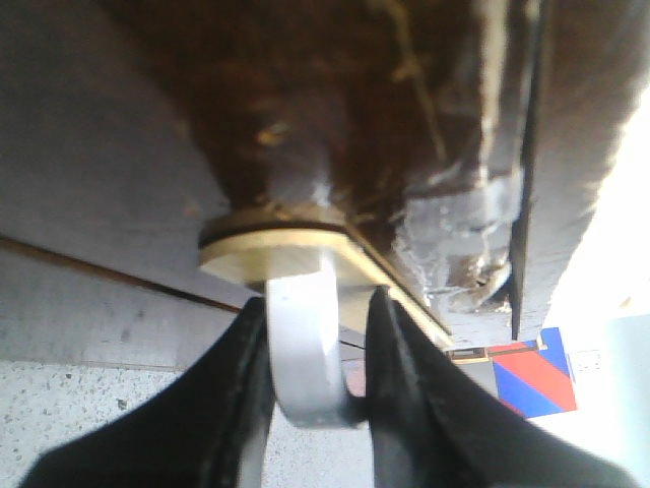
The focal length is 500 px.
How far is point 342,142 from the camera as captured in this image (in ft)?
0.21

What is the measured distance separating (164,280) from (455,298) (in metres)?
0.09

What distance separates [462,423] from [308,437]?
43.8cm

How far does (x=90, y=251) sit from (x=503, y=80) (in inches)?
3.00

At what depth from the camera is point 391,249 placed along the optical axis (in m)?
0.11

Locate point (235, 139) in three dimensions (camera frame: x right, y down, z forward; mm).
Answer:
(-11, -10, 62)

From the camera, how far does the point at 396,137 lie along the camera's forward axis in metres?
0.07

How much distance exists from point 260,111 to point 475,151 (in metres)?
0.03

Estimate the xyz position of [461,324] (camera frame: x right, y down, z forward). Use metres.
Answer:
(0.060, 0.046, 0.223)

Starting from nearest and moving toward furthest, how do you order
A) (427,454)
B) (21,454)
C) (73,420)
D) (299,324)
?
(427,454), (299,324), (21,454), (73,420)

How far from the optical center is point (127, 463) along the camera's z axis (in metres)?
0.06

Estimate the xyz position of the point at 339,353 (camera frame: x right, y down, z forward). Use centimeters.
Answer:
(0.3, 2.7, 10.4)

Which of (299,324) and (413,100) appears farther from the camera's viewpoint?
(299,324)

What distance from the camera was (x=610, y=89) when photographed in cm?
6.0

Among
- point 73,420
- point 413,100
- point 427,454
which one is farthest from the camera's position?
point 73,420

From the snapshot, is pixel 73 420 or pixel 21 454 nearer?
pixel 21 454

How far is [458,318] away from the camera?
20.4cm

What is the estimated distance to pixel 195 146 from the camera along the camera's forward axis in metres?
0.06

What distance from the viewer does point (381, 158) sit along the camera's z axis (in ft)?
0.23

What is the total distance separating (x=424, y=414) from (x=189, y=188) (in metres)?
0.05

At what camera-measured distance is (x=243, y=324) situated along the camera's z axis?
0.329 ft

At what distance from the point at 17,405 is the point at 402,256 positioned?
0.18 m

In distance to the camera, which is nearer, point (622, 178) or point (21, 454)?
point (622, 178)
